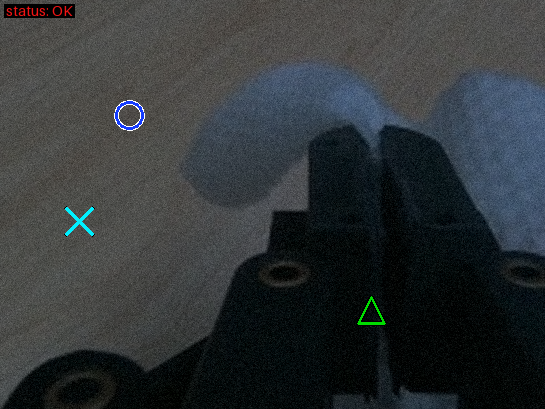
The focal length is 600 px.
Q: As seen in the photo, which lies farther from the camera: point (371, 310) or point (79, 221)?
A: Point (79, 221)
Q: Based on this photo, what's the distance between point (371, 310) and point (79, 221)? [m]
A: 0.205 metres
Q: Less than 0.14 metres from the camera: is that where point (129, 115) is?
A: No
